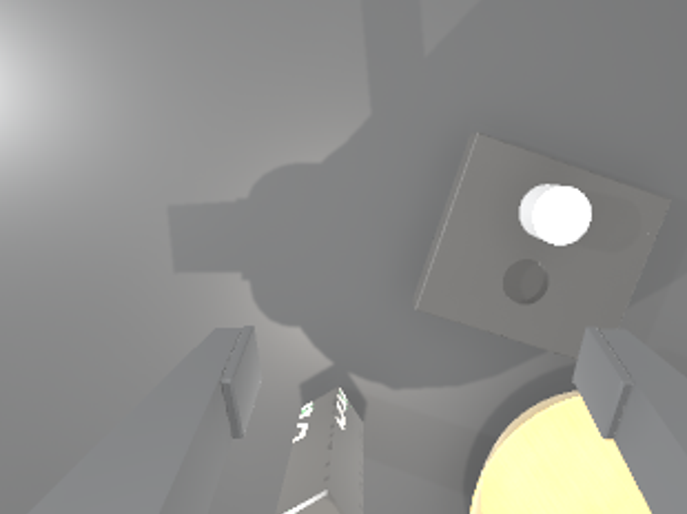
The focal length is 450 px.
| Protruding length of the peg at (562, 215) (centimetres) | 1.4 cm |
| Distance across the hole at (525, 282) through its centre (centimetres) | 1.8 cm |
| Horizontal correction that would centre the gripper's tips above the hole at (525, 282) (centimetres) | 4.8 cm |
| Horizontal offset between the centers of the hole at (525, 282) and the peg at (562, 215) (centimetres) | 2.7 cm |
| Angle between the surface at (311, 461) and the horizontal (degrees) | 90° |
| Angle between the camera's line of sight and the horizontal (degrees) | 78° |
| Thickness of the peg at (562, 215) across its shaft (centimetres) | 2.0 cm |
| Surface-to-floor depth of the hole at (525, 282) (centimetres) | 0.5 cm |
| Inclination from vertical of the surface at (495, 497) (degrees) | 89° |
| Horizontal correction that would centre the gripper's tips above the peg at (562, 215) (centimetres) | 6.0 cm |
